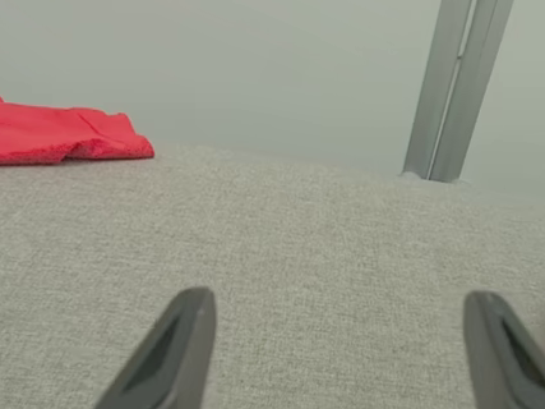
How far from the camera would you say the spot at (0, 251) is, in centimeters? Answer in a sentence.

The z-distance from the camera to the spot at (0, 251) is 31.4 cm.

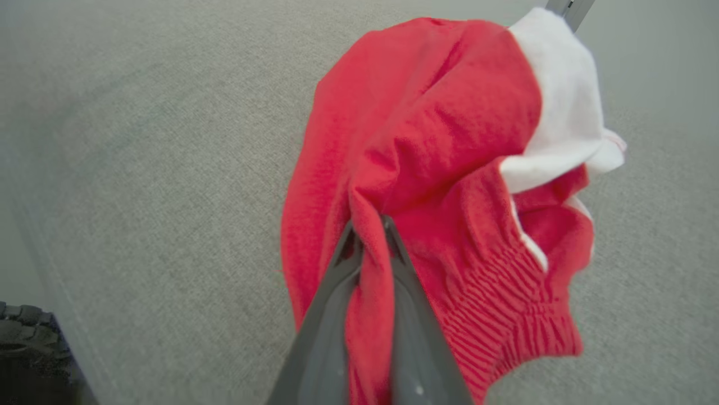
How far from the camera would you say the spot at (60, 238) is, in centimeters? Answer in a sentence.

The z-distance from the camera to the spot at (60, 238) is 13.6 cm.

